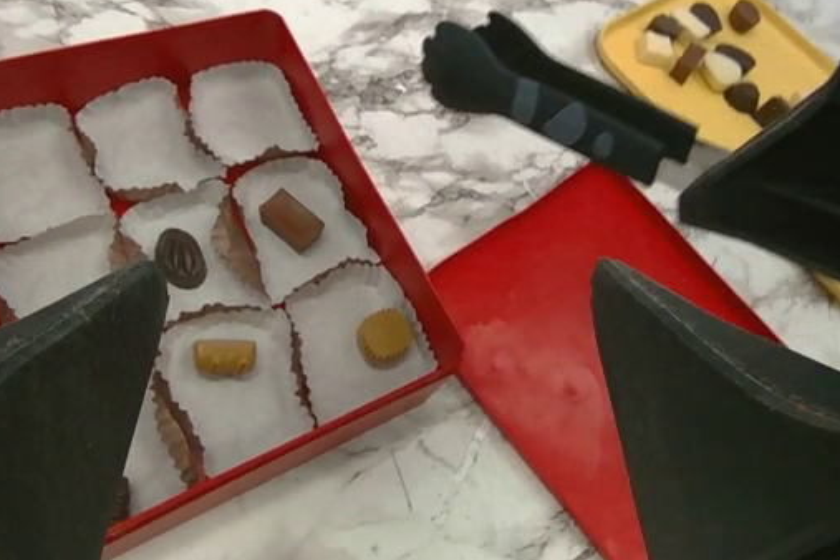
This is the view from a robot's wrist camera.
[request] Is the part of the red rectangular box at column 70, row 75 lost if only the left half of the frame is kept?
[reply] no
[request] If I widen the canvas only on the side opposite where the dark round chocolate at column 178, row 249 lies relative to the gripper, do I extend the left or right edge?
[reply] right
